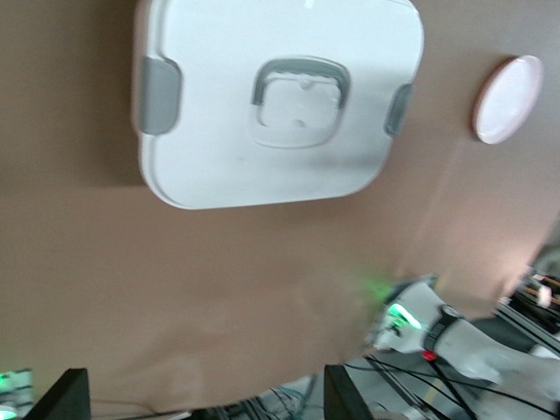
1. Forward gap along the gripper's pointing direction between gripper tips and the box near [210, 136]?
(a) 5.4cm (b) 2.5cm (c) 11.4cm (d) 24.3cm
d
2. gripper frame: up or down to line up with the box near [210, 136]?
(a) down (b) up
b
